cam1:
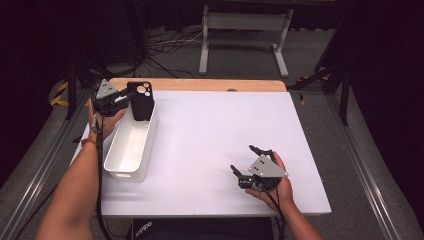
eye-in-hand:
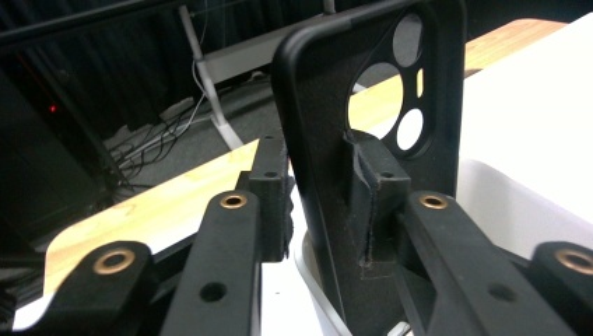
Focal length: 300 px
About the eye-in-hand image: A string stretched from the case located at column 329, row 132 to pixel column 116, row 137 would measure 2.0 meters.
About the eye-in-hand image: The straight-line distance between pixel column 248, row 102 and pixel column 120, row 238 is 1.6 meters.
